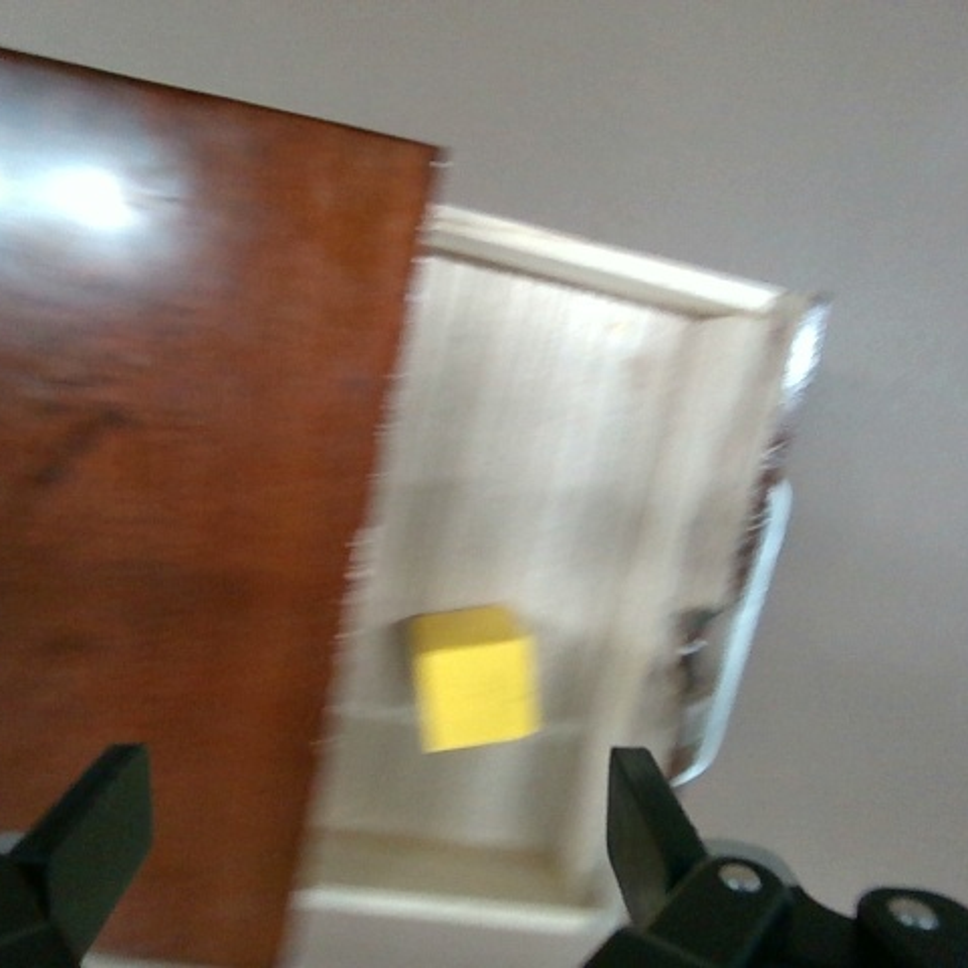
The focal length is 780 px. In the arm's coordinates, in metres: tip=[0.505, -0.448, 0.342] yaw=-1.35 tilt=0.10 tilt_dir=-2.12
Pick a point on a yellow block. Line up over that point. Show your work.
Yellow block: pixel (472, 654)
Spot straight below the gripper: (375, 546)
Gap right in the image ≈ 0.043 m
Gap up in the image ≈ -0.041 m
Image right, in the arm's axes = (cos(yaw), sin(yaw)) = (cos(-1.35), sin(-1.35)) = (0.219, -0.976)
Image up, in the arm's axes = (-sin(yaw), cos(yaw)) = (0.976, 0.219)
Move = gap right × image right + gap up × image up = 0.043 × (0.219, -0.976) + (-0.041) × (0.976, 0.219) = (-0.031, -0.051) m
Goal = tip + move = (0.505, -0.448) + (-0.031, -0.051) = (0.474, -0.499) m
Distance to move = √((-0.031)² + (-0.051)²) = 0.060 m
Lined up already (within 0.02 m)? 0.060 ≥ 0.02, so no
